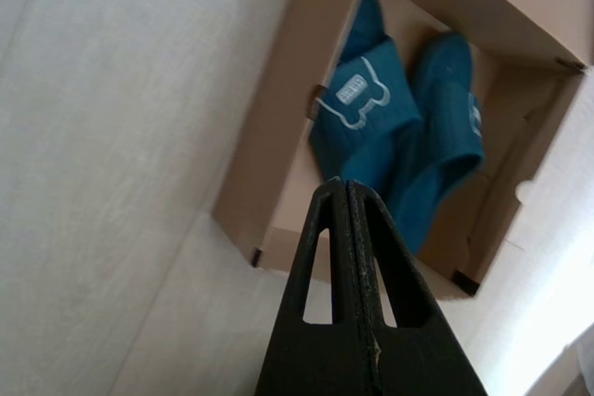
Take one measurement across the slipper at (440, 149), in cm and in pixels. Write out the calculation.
Actual span ≈ 24.8 cm
Endpoints: (423, 242), (461, 36)
Span in pixels = √((461 - 423)² + (242 - 36)²) = 209 px
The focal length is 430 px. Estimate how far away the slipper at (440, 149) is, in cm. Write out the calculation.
Distance = focal length · actual span / span in pixels = 430 · 24.8 / 209 = 51.0 cm
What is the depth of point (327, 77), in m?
0.330
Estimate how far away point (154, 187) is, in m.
0.397
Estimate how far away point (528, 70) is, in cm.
52.1
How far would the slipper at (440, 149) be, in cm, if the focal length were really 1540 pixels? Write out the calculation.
Distance = focal length · actual span / span in pixels = 1540 · 24.8 / 209 = 182.7 cm
